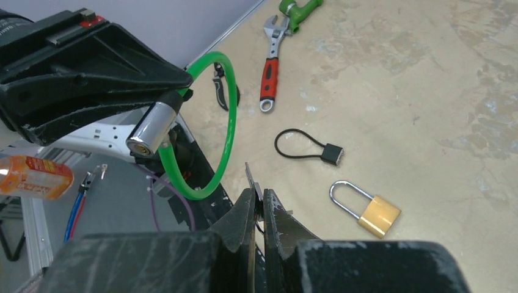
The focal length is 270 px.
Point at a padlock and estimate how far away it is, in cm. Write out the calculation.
Pixel: (380, 215)
Edge pixels: (331, 185), (391, 225)
Size in pixels = √((391 - 331)² + (225 - 185)²) = 72 px
Real size ≈ 11.5 cm
Distance from the camera = focal length · real size / size in pixels = 270 · 11.5 / 72 = 43.1 cm
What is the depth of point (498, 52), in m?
0.443
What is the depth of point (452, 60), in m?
0.467
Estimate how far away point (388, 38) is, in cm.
52.5
